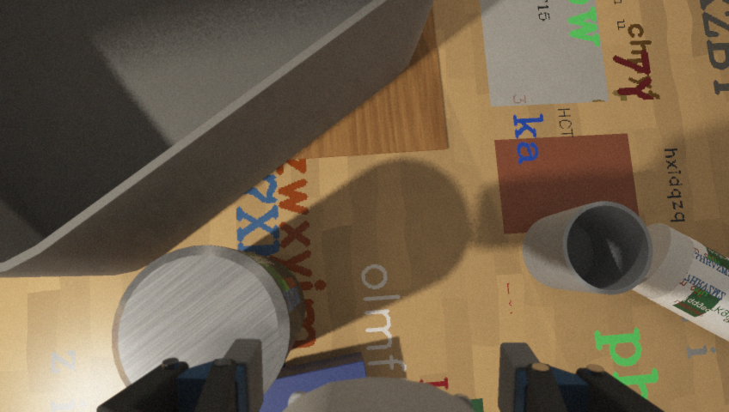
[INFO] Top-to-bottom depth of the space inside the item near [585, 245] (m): 0.054
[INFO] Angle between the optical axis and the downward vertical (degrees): 9
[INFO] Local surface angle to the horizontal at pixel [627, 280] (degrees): 89
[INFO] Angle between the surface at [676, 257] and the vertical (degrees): 89
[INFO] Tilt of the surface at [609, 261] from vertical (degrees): 1
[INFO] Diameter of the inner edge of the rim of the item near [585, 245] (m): 0.045
